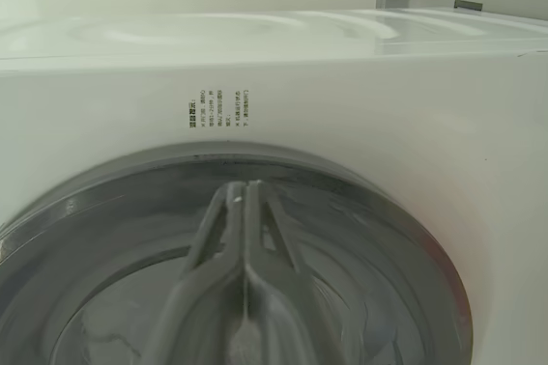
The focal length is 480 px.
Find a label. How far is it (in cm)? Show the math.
Location: (220, 105)
Edge pixels: (187, 108), (249, 108)
Span in pixels = 249 - 187 = 62 px
Real span ≈ 4.9 cm
Depth = focal length · real span / span in pixels = 480 · 4.9 / 62 = 37.9 cm
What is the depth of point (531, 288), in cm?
49.7
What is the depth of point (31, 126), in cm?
36.7
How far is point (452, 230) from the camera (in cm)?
45.6
